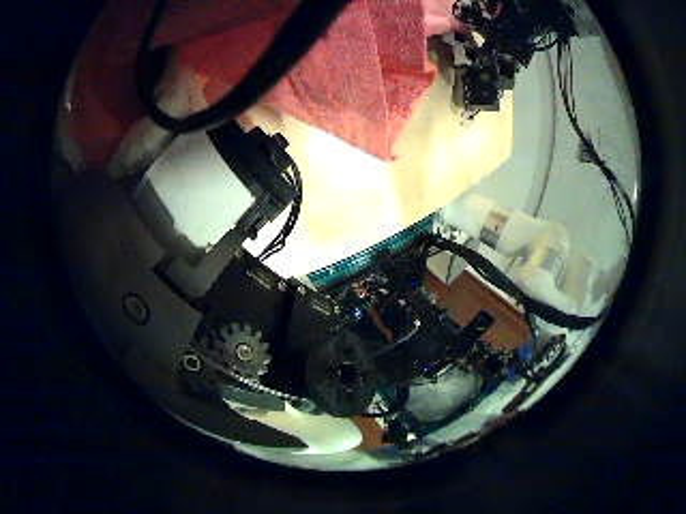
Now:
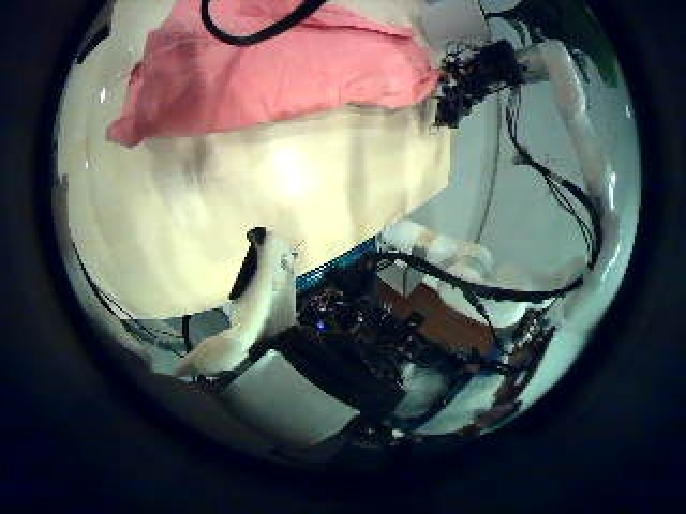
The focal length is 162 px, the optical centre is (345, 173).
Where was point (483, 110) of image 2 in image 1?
[536, 76]
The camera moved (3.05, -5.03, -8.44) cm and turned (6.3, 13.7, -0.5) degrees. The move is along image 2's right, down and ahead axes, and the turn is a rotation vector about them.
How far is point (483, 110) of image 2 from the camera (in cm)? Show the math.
Match in image 1: (536, 76)
Lens distortion: too large to triangulate
Depth ≈ 72.8 cm
